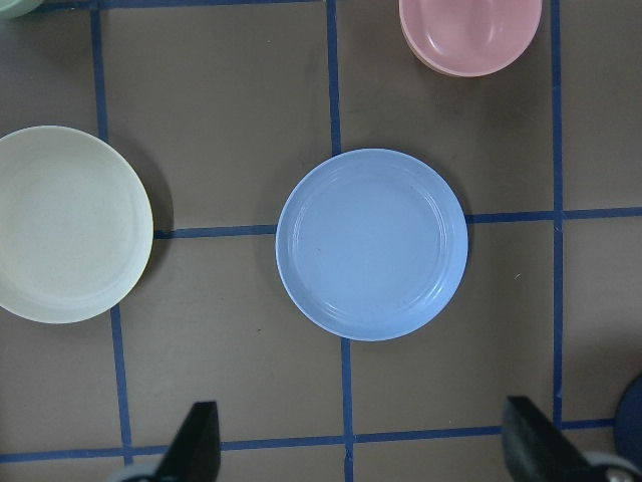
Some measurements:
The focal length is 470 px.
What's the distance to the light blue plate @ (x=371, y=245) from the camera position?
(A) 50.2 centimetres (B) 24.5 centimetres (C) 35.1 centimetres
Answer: (A)
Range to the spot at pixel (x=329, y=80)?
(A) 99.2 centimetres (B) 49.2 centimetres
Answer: (B)
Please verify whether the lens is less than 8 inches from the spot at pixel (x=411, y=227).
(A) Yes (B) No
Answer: (B)
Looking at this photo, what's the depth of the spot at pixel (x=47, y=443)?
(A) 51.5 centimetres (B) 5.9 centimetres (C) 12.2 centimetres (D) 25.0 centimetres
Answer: (A)
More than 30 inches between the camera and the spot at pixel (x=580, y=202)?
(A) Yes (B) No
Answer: (B)
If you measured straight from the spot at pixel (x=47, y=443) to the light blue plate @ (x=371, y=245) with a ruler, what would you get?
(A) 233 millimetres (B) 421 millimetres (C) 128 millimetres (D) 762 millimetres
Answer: (B)
